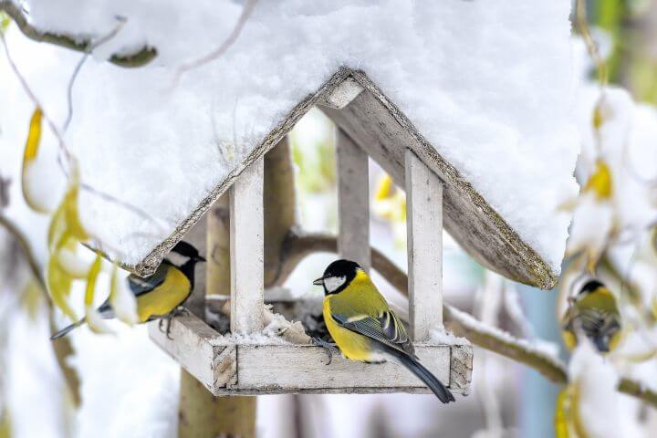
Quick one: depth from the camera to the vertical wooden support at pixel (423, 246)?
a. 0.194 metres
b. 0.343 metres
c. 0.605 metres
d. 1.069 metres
d
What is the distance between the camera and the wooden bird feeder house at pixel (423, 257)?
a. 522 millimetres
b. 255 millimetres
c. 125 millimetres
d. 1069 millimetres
d
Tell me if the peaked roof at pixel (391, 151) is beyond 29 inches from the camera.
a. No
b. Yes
b
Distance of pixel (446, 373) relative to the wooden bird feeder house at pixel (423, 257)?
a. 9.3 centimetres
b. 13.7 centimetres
a
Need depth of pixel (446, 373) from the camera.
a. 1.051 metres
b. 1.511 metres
a
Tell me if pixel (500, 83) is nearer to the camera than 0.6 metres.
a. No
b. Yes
a
